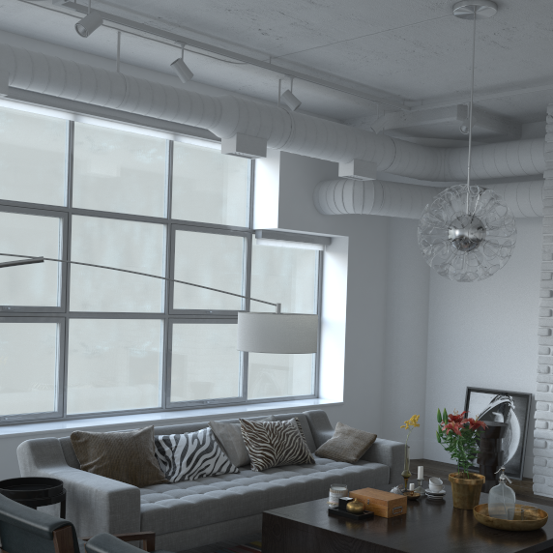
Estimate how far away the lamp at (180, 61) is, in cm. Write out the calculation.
Endpoints: (182, 45), (192, 77)
Physical span ≈ 21.6 cm
Span in pixels = √((192 - 182)² + (77 - 45)²) = 34 px
Focal length ≈ 860 px
Distance = focal length × physical span / span in pixels = 860 × 21.6 / 34 = 546.4 cm
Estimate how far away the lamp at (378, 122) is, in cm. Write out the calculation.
Endpoints: (377, 104), (376, 133)
Physical span ≈ 23.0 cm
Span in pixels = √((377 - 376)² + (133 - 104)²) = 29 px
Distance = focal length × physical span / span in pixels = 860 × 23.0 / 29 = 682.1 cm
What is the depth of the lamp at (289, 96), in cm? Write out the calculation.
Endpoints: (291, 76), (300, 105)
Physical span ≈ 21.8 cm
Span in pixels = √((300 - 291)² + (105 - 76)²) = 30 px
Distance = focal length × physical span / span in pixels = 860 × 21.8 / 30 = 624.9 cm
